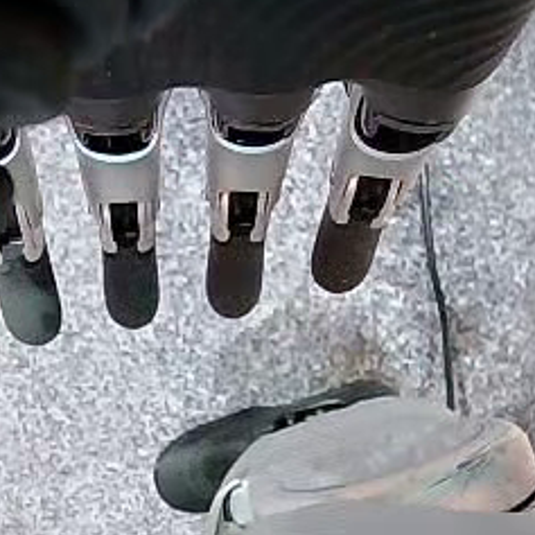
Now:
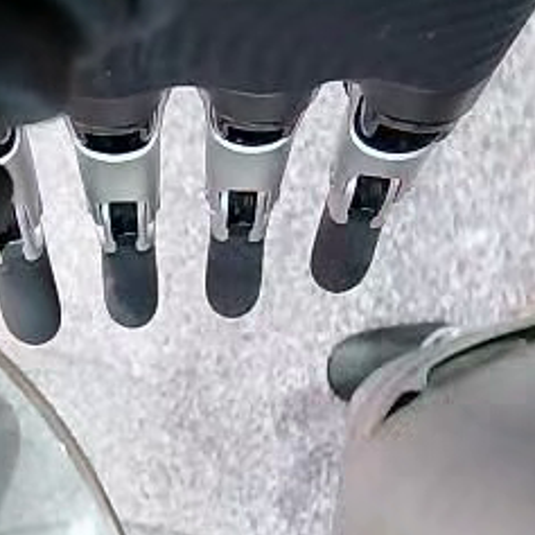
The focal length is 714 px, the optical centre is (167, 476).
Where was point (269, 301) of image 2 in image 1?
[79, 431]
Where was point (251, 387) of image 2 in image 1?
[88, 524]
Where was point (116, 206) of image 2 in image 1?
on the gripper
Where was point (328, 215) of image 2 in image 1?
on the gripper
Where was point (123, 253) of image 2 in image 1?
on the gripper
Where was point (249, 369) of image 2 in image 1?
[80, 506]
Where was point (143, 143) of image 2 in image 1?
on the gripper
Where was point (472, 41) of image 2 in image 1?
on the gripper
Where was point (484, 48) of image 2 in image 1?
on the gripper
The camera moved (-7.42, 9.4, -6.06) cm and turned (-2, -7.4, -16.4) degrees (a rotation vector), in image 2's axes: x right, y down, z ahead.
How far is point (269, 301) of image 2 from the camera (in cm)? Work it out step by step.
Same point in image 1: (79, 431)
Lens distortion: small
With the camera's turn undone = (79, 431) rotated by (2, 7.4, 16.4) degrees = (190, 397)
Parallax in y = 397 - 301 = 96 px
Pixels from centre = 397 - 476 = -79 px
Depth = (focal length * move down - pixels from centre * move ahead) / parallax = (714 * 9.4 - (-79) * (-6.06)) / 96 = (6711.6 - 478.74) / 96 = 6232.86 / 96 = 64.9 cm
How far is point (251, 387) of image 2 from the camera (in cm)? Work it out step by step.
Same point in image 1: (88, 524)
Lens distortion: small
With the camera's turn undone = (88, 524) rotated by (2, 7.4, 16.4) degrees = (173, 488)
Parallax in y = 488 - 387 = 101 px
Pixels from centre = 488 - 476 = 12 px
Depth = (focal length * move down - pixels from centre * move ahead) / parallax = (714 * 9.4 - 12 * (-6.06)) / 101 = (6711.6 - (-72.72)) / 101 = 6784.32 / 101 = 67.2 cm
